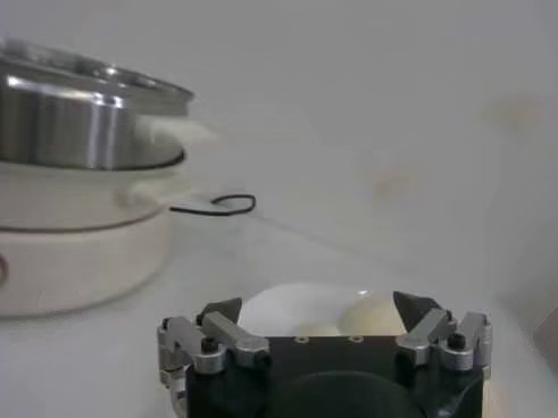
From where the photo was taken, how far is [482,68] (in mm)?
601

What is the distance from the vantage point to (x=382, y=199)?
2.266 feet

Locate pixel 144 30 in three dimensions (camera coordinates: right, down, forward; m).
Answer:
(-0.252, -0.338, 0.731)

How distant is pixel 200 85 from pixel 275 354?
0.657m

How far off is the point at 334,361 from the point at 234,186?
2.037ft

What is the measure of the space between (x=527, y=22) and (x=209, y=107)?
560mm

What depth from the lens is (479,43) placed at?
0.596m

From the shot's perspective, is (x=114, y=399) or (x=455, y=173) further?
(x=455, y=173)

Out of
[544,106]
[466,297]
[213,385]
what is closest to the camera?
[213,385]

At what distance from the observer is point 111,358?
1.071ft

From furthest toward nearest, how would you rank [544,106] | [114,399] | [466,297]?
[466,297], [544,106], [114,399]

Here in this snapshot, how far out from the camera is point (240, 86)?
0.715 metres

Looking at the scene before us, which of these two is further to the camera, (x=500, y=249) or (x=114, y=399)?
(x=500, y=249)

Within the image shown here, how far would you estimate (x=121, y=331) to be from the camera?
35.7 cm

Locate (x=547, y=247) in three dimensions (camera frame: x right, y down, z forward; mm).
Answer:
(466, 66, 620)

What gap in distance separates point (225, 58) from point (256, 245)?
13.80 inches

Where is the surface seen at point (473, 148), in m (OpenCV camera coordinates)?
(0.335, -0.105, 0.627)

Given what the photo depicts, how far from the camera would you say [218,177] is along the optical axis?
2.483 ft

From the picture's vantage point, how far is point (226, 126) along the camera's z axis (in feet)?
2.434

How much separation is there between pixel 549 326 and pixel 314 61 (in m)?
0.629

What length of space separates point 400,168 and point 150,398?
538 mm

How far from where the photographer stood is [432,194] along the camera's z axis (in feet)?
2.173

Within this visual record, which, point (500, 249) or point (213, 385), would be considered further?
point (500, 249)
